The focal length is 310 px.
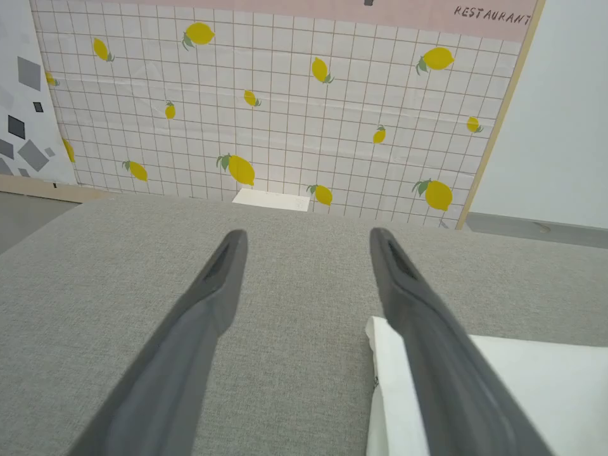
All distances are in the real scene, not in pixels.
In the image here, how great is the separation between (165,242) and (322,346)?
0.22m

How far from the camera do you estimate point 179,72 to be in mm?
812

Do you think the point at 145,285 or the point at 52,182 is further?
the point at 52,182

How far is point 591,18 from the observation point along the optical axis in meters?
0.80

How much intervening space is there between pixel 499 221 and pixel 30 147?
166.3cm

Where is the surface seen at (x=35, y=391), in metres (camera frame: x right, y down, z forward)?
(-0.180, 0.110, 0.199)

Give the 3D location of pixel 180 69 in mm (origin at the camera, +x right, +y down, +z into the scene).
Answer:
(-331, -427, 808)

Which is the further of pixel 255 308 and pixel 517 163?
pixel 517 163

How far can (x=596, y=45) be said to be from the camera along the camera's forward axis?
2.732 feet

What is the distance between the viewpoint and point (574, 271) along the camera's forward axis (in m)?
0.37

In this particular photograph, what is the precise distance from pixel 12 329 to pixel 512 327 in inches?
16.63

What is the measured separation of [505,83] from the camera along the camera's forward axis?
761 mm

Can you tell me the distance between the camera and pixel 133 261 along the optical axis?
322mm

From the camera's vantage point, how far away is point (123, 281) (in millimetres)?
295

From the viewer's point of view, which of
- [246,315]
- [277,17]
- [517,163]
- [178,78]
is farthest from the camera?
[517,163]

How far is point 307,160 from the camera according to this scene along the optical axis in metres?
0.91

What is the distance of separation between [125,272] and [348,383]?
0.771ft

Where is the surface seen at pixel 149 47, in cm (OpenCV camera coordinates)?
(-40.8, -47.7, 78.2)

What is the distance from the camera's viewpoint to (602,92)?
89.2cm

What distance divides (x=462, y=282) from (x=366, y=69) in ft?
2.08

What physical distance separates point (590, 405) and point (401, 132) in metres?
0.74

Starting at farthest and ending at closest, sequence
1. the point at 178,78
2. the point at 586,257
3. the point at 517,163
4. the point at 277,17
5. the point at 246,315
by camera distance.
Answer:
1. the point at 517,163
2. the point at 178,78
3. the point at 277,17
4. the point at 586,257
5. the point at 246,315

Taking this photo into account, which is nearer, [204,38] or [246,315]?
[246,315]
